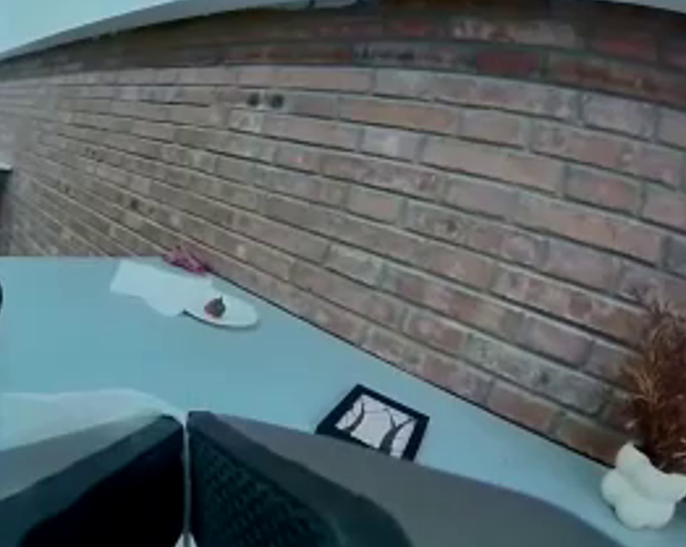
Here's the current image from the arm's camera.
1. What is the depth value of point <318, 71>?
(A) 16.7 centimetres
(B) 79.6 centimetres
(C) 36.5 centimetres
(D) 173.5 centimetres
(B) 79.6 centimetres
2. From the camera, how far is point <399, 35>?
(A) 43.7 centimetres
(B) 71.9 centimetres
(B) 71.9 centimetres
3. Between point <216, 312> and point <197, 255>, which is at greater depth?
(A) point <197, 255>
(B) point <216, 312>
(A) point <197, 255>
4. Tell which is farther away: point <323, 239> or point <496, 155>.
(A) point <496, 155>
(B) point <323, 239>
(B) point <323, 239>
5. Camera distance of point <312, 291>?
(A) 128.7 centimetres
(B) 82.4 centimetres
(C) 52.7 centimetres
(B) 82.4 centimetres
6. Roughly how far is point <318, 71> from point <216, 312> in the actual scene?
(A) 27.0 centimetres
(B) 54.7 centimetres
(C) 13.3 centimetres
(B) 54.7 centimetres
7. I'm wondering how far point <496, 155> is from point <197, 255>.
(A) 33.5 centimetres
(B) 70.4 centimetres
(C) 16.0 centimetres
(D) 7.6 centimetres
(B) 70.4 centimetres
